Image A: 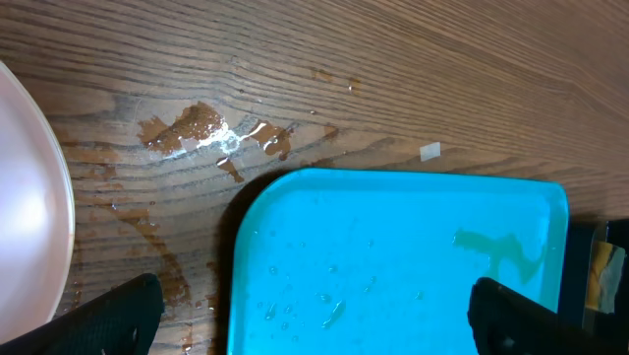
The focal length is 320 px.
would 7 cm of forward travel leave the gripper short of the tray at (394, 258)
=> yes
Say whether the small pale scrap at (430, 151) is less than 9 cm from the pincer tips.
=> no
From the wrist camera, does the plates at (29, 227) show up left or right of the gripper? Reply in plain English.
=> The answer is left.
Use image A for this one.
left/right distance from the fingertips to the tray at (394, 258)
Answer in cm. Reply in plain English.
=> 6.5 cm right, roughly.
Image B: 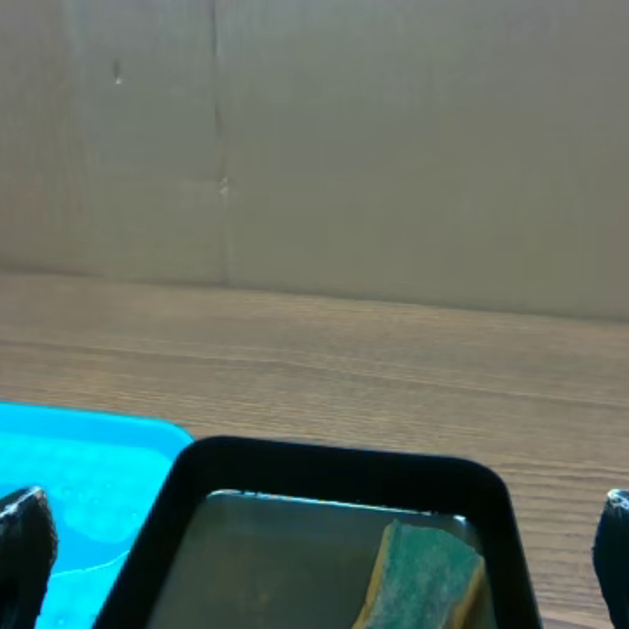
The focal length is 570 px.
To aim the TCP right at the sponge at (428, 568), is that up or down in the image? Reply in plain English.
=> Go down to aim at the sponge at (428, 568).
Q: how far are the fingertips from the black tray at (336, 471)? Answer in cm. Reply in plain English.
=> It measures 25.2 cm.
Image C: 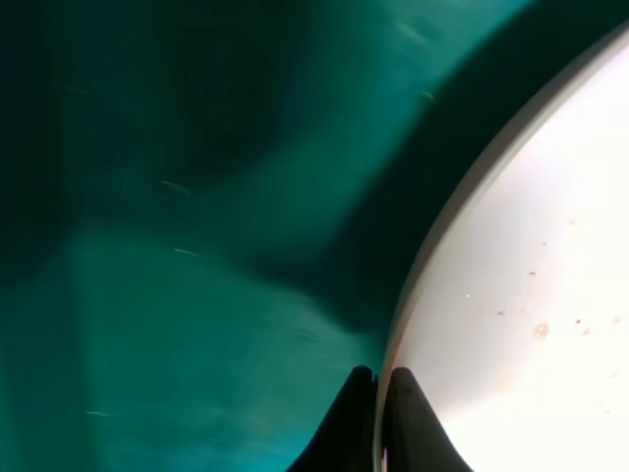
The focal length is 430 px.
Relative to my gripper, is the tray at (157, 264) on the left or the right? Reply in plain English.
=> Hmm, left.
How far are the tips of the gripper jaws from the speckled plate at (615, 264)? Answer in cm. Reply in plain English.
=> About 6.0 cm.
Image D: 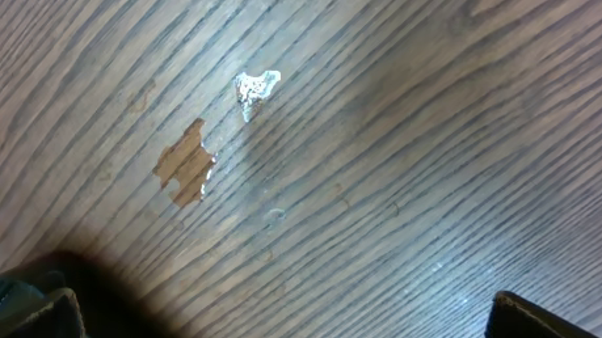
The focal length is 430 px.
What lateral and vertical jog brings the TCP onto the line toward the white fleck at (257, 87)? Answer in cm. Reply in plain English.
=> 1.3 cm left and 1.6 cm up to line up with the white fleck at (257, 87).
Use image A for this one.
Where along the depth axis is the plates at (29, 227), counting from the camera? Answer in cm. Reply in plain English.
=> 13.3 cm or so.
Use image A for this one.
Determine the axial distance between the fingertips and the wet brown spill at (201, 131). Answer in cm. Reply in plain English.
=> Around 9.9 cm forward.
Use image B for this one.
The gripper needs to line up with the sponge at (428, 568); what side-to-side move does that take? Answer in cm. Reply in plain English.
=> Around 5.1 cm right.
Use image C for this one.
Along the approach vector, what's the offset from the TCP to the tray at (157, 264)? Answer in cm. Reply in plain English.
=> The tray at (157, 264): 0.7 cm.
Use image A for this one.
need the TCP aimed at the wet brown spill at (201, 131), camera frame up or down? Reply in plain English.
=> Go up.
